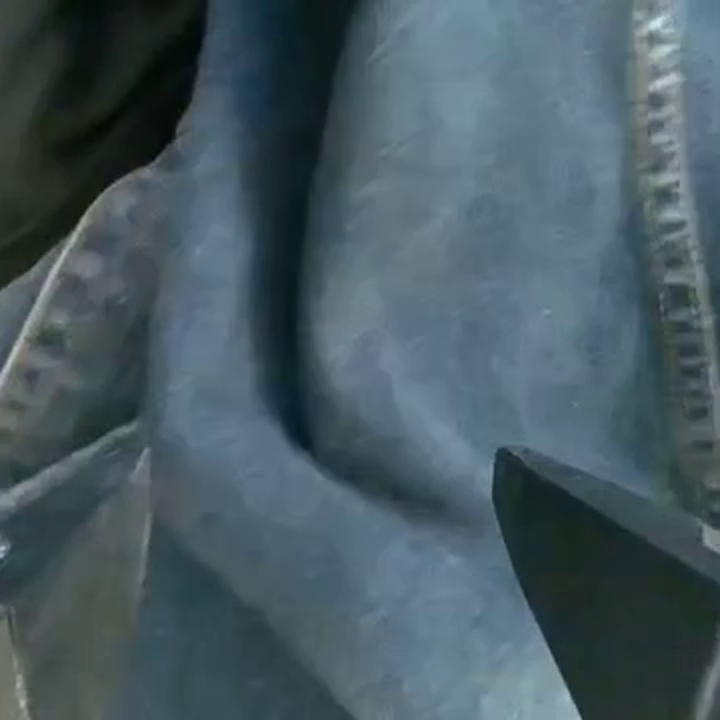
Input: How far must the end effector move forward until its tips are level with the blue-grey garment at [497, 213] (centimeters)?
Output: approx. 4.8cm
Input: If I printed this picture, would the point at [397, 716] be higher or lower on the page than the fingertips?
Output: lower
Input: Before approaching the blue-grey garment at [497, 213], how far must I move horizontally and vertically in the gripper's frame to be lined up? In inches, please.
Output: right 1.5in, up 1.4in
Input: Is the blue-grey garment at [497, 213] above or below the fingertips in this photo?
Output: above
